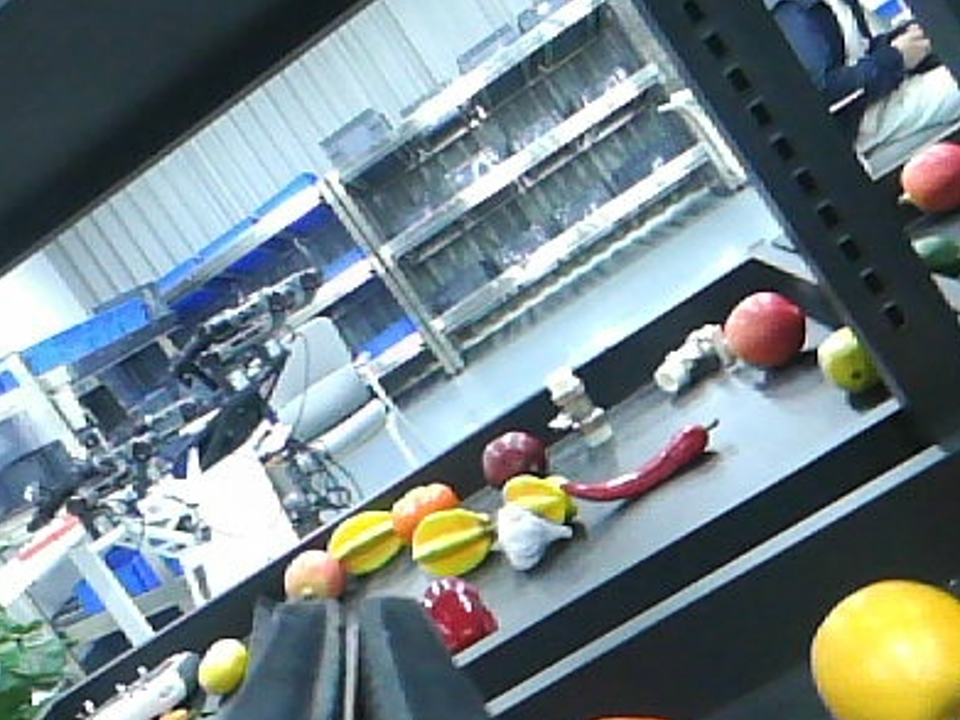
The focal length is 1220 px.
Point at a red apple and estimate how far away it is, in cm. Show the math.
Pixel: (764, 330)
Edge pixels: (740, 356), (793, 302)
Size in the image = √((793 - 740)² + (356 - 302)²) = 76 px
Actual size ≈ 7.7 cm
Depth = focal length × actual size / size in the image = 1220 × 7.7 / 76 = 123.6 cm
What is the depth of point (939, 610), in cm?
59.5
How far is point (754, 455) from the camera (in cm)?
112.5
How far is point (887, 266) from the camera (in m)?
0.75
